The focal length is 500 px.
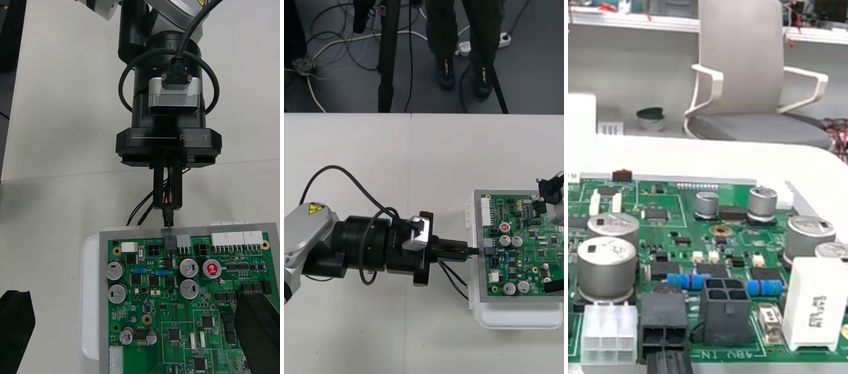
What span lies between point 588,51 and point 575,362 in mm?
2761

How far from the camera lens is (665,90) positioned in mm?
2887

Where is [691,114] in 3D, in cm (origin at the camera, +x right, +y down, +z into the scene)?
(-7.2, -29.9, 207.0)

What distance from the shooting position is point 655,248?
190 mm

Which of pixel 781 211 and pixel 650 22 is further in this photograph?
pixel 650 22

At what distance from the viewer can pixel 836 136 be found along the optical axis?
2.814 metres

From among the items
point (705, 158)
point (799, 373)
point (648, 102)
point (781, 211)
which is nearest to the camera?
point (799, 373)

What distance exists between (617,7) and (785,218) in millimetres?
2524

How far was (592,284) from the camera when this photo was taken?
0.146 metres

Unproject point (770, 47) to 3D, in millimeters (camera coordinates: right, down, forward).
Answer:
(271, -608, 2209)

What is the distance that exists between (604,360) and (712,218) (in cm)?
10.5

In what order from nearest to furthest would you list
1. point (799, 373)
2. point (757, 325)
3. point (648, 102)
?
1. point (799, 373)
2. point (757, 325)
3. point (648, 102)

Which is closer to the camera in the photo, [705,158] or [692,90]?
[705,158]

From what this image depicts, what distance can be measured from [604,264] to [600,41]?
2.736 meters

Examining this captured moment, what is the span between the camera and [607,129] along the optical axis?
2584 millimetres

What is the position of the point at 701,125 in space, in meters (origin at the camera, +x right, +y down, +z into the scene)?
(-0.030, -0.250, 2.059)

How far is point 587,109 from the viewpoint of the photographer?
242.3 centimetres

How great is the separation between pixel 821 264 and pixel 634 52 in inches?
109.09

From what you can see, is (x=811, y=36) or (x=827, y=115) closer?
(x=811, y=36)

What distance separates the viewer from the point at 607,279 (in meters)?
0.146

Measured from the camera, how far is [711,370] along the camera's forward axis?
0.127 meters

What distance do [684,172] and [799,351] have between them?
1.931 feet

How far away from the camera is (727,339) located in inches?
5.47
